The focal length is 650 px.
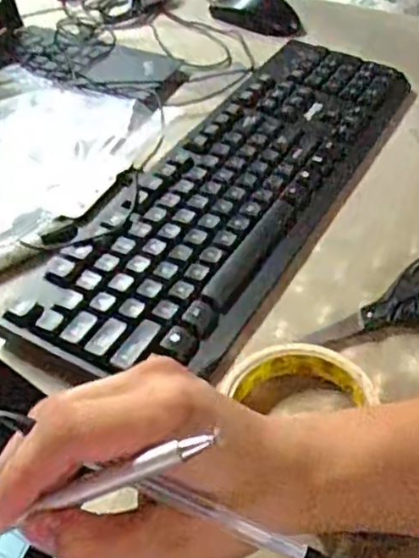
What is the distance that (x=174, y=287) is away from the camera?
438 mm

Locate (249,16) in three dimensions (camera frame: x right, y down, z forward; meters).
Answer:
(0.047, -0.315, 0.757)

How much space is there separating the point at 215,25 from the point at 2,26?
244 mm

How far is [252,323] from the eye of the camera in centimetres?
44.0

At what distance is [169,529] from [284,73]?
48.4cm

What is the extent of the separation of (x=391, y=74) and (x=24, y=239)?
38.5 centimetres

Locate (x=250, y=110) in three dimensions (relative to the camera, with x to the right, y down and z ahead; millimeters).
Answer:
(38, -154, 585)

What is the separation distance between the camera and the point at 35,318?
0.427m

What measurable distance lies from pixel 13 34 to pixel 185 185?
14.45 inches

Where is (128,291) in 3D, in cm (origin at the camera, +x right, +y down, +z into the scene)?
(-5.3, 0.7, 43.6)

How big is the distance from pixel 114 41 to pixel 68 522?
1.965ft

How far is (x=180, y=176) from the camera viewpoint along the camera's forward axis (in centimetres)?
52.0

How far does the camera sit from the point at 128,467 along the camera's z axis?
24.3cm

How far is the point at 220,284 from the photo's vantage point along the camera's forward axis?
17.34 inches

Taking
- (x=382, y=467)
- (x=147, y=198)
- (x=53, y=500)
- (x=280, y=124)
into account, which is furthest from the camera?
(x=280, y=124)

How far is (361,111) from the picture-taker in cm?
59.2

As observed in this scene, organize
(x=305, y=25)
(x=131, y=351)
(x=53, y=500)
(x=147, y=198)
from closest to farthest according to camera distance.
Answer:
(x=53, y=500), (x=131, y=351), (x=147, y=198), (x=305, y=25)

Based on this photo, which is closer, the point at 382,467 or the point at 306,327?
the point at 382,467

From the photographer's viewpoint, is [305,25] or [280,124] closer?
[280,124]

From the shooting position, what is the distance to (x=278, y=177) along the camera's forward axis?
520 mm

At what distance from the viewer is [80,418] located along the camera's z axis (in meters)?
0.238

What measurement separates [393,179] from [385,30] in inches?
13.31

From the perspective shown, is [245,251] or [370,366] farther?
[245,251]
